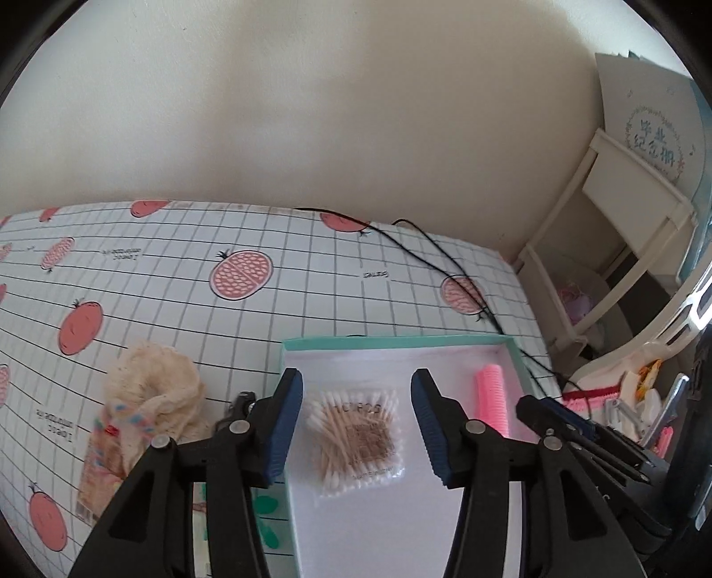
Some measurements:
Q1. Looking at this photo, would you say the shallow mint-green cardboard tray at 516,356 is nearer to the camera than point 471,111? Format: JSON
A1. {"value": true}

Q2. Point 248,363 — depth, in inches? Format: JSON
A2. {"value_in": 8.3}

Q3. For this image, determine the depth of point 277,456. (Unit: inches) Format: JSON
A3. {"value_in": 2.9}

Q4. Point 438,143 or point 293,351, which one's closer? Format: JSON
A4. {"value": "point 293,351"}

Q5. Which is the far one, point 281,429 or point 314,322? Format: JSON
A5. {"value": "point 314,322"}

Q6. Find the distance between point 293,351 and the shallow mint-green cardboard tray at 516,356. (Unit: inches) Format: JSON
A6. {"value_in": 8.6}

